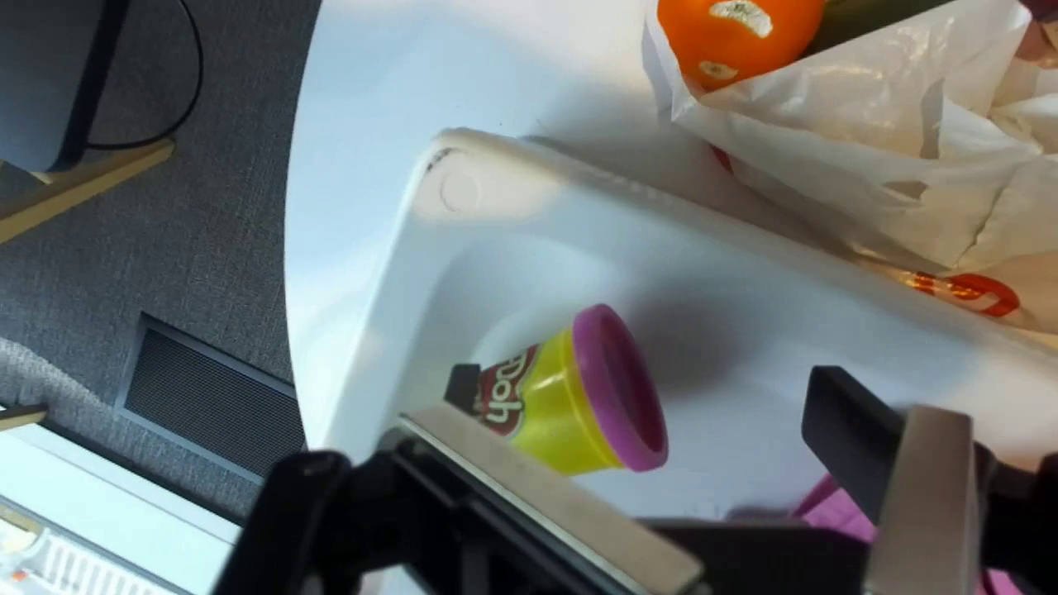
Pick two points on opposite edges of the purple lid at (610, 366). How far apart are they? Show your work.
Real span ~ 4.7 cm
Edge pixels: (587, 308), (651, 468)
Span in pixels = sqrt((651 - 587)**2 + (468 - 308)**2) = 172 px
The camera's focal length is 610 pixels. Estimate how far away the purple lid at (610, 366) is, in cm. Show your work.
Distance from the camera = focal length * real span / span in pixels = 610 * 4.7 / 172 = 16.7 cm
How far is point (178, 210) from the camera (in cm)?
120.4
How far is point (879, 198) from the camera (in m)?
0.24
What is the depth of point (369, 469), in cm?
11.0
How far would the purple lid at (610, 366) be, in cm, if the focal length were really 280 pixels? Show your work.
Distance from the camera = focal length * real span / span in pixels = 280 * 4.7 / 172 = 7.7 cm
